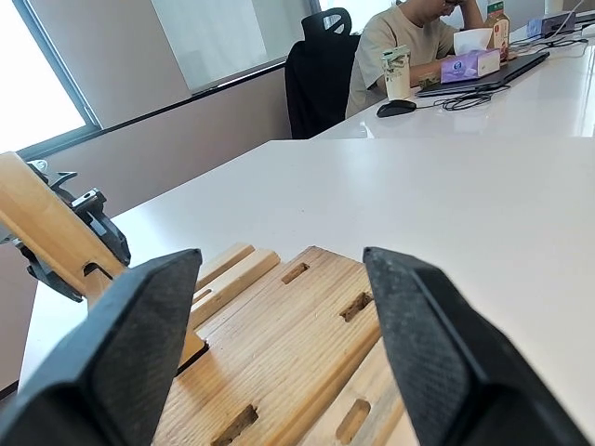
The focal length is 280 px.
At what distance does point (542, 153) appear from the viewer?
1.329 feet

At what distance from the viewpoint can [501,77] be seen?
0.729 m

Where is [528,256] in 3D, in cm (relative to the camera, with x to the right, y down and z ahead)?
(22.4, 1.7, 26.6)

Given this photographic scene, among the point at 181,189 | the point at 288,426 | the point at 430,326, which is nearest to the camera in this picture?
the point at 430,326

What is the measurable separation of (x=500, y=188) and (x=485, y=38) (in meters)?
0.678

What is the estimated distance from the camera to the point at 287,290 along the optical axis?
291 mm

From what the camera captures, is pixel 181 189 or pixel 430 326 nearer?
pixel 430 326

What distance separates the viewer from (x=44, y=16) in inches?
40.61

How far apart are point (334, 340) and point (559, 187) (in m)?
0.337

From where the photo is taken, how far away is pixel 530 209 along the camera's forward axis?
31.9cm

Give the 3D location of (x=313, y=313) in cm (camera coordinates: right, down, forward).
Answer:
(2.0, 6.7, 25.3)

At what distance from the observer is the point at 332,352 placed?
21.5 centimetres

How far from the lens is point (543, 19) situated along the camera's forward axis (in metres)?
1.058

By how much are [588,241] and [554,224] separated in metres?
0.035

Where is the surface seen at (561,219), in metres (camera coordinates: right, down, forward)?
(0.282, -0.020, 0.292)

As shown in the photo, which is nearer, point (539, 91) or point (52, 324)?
point (52, 324)

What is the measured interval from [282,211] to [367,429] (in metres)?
0.375

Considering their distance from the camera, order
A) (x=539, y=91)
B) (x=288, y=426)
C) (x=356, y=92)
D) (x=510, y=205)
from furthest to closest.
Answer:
(x=356, y=92)
(x=539, y=91)
(x=510, y=205)
(x=288, y=426)

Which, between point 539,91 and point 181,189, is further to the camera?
point 181,189

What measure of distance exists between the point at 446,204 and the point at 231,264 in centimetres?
29.5

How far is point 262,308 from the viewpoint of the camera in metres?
0.280

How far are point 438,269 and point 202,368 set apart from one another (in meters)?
0.225

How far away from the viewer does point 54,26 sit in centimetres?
105.7
